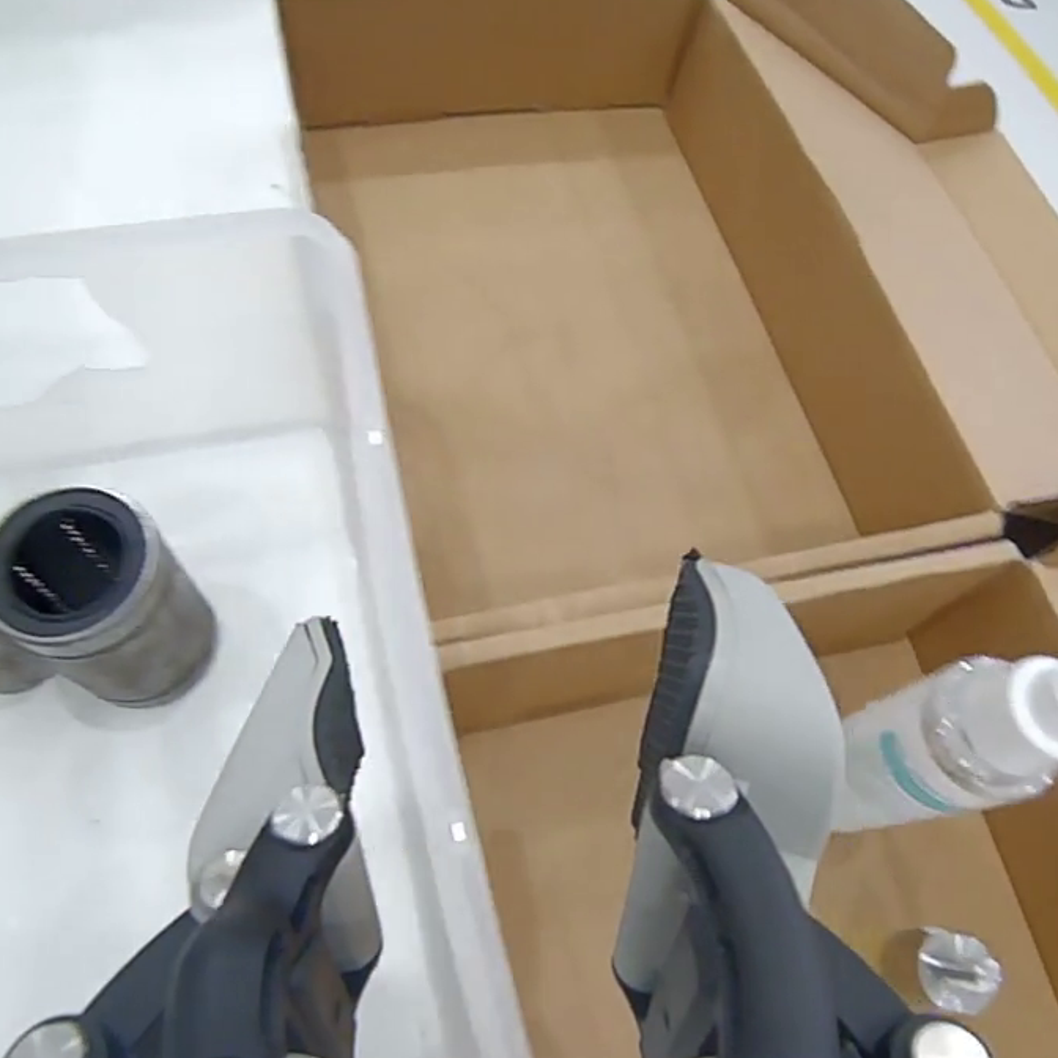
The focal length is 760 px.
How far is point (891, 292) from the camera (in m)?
0.30
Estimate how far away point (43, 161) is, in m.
0.36
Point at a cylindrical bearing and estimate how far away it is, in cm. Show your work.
Position in the image: (140, 644)
Edges: (53, 669), (153, 524)
Size in the image = sqrt((153 - 53)^2 + (669 - 524)^2) = 176 px
Actual size: about 5.1 cm
Depth = focal length * actual size / size in the image = 760 * 5.1 / 176 = 22.0 cm
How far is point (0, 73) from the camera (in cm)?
38.3
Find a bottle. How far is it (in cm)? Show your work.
Position in the image: (986, 731)
Edges: (981, 658), (1007, 804)
Size in the image = sqrt((1007 - 981)^2 + (804 - 658)^2) = 148 px
Actual size: about 4.0 cm
Depth = focal length * actual size / size in the image = 760 * 4.0 / 148 = 20.5 cm
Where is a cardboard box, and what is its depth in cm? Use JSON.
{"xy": [699, 270], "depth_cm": 37.5}
